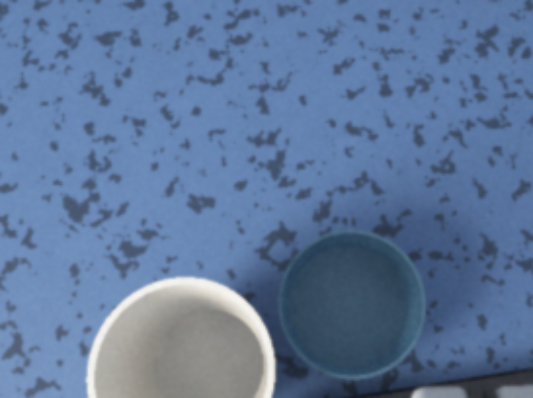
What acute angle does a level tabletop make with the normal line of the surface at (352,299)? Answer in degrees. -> 90 degrees
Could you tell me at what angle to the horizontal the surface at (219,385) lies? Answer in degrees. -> 0 degrees
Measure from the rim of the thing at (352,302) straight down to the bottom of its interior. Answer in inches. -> 0.8 inches
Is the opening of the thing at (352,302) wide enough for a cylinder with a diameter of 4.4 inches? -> no
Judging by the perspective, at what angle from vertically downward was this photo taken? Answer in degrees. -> 14 degrees
